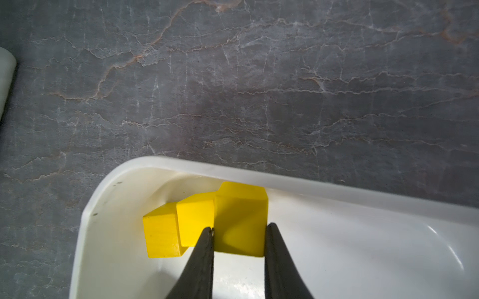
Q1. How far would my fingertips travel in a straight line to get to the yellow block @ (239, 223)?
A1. Around 1.7 centimeters.

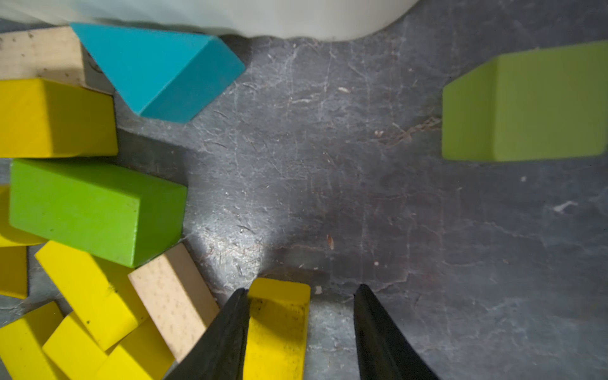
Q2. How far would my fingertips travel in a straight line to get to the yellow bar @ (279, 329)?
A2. Around 1.6 centimeters.

